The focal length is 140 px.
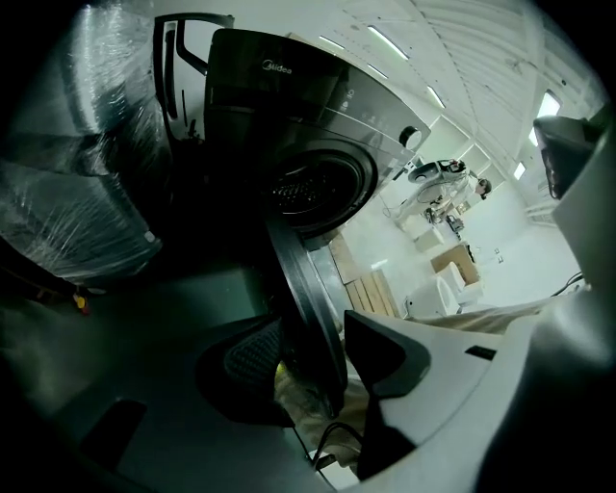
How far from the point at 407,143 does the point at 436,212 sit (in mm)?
3817

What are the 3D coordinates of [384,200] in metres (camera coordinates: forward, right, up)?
(2.242, 1.267, 0.736)

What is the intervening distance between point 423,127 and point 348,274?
3.020 feet

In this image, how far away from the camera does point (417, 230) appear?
236.9 cm

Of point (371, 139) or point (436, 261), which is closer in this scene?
point (371, 139)

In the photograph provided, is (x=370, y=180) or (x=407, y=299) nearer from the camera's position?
(x=370, y=180)

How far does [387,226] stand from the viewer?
6.447 feet

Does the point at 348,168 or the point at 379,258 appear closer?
the point at 348,168

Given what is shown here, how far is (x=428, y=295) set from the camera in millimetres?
1258

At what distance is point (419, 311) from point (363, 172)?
1689mm

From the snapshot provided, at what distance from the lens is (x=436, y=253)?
217.0cm

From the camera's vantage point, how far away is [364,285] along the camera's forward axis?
3.791ft

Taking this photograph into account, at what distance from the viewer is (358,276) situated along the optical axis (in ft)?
3.439

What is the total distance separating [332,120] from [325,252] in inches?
33.10

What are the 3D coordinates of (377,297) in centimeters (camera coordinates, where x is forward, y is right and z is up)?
(119.6, 61.5, -47.5)

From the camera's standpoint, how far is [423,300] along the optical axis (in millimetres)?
1306

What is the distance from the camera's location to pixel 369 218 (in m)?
1.873

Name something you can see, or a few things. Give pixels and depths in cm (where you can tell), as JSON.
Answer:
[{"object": "washing machine", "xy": [288, 116], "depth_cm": 21.0}, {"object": "door", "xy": [298, 270]}]
